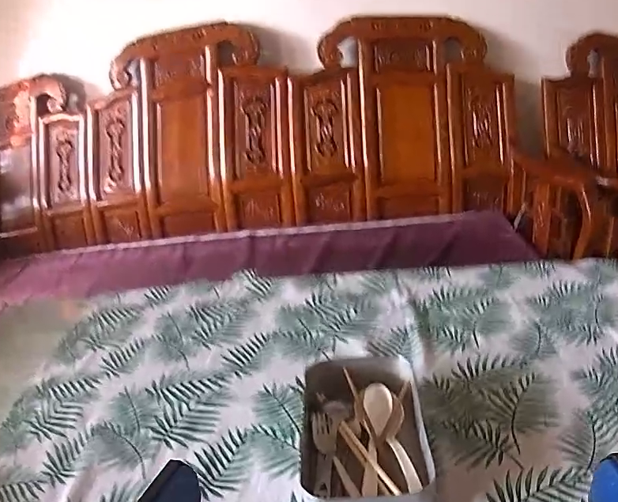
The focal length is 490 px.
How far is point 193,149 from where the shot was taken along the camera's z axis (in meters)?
1.526

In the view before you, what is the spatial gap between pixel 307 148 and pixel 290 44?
35.6 cm

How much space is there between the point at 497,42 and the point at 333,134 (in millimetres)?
620

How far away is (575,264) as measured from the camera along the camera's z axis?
0.858 m

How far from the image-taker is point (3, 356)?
75.6 centimetres

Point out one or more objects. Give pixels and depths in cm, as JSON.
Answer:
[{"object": "table", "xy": [556, 341], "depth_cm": 62.7}]

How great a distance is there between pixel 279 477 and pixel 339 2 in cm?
140.9

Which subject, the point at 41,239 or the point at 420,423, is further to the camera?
the point at 41,239

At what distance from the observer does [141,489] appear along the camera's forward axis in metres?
0.461

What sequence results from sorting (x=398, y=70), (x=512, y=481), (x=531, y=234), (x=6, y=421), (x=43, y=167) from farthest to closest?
(x=43, y=167), (x=398, y=70), (x=531, y=234), (x=6, y=421), (x=512, y=481)

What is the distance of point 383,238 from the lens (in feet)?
4.381

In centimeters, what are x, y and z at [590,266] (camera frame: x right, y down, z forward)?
(55.0, 1.6, 84.4)

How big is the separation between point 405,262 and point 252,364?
62.1 centimetres

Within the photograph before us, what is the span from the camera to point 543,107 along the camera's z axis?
140.6cm

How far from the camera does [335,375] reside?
559 mm

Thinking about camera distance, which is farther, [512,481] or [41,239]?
[41,239]

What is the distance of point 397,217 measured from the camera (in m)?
1.499

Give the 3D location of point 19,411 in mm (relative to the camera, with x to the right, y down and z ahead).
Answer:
(-443, 212, 604)
